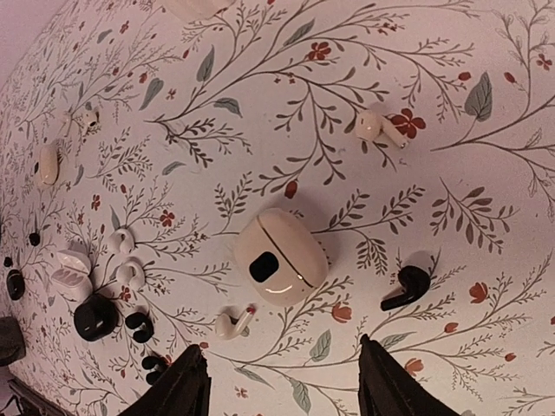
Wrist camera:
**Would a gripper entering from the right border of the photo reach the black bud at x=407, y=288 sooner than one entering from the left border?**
yes

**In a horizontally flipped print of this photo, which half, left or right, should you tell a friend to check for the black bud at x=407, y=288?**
left

